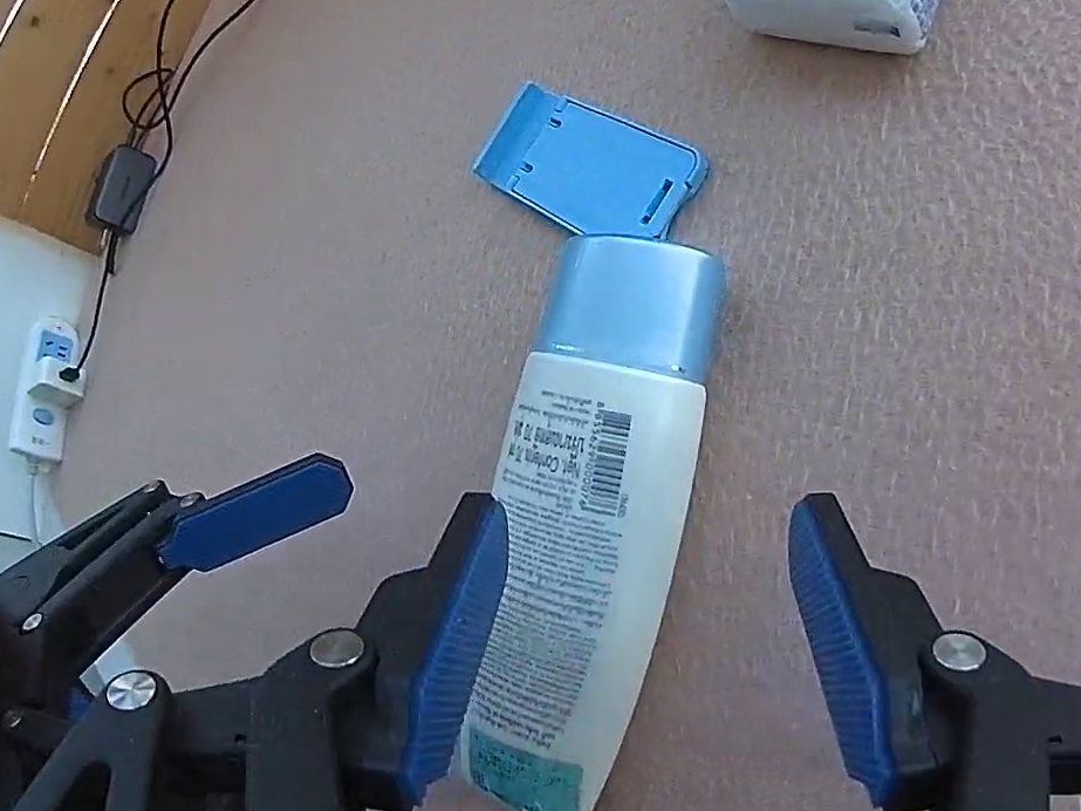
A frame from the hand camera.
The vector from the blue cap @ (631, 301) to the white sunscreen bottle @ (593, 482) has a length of 40 millimeters.
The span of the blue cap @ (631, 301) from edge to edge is 39 millimeters.
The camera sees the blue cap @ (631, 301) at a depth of 157 millimeters.
